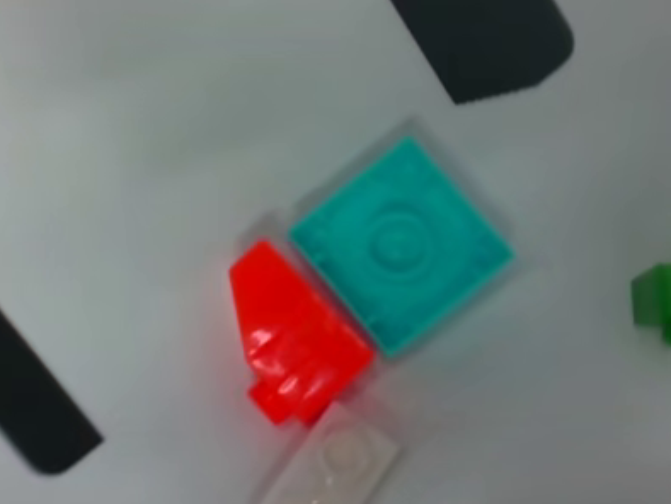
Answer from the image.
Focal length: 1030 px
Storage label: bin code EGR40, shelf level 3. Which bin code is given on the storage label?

The bin code given on the label is EGR40.

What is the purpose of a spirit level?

A spirit level is used to check whether a surface is horizontal or vertical.

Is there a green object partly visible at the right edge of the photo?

Yes, a green object is partly visible at the right edge.

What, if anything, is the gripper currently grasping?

Nothing

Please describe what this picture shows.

The picture shows a square teal piece, an angular red piece and a whitish piece close together on a pale surface, with part of a green object at the right and two dark gripper fingers at the edges.

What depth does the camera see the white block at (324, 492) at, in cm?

19.6 centimetres

